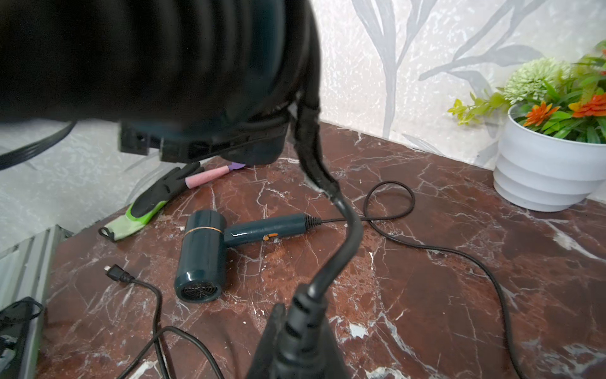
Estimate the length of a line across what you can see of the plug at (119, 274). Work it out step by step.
Physical span ≈ 5.1 cm
Endpoints: (106, 266), (130, 282)
Span in the image = √((130 - 106)² + (282 - 266)²) = 29 px
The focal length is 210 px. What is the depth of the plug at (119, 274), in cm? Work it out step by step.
Depth = focal length × physical span / span in the image = 210 × 5.1 / 29 = 36.9 cm
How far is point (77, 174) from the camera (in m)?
0.512
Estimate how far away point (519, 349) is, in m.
0.211
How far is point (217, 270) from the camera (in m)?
0.295
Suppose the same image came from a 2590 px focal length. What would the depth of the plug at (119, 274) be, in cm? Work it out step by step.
Depth = focal length × physical span / span in the image = 2590 × 5.1 / 29 = 455.5 cm
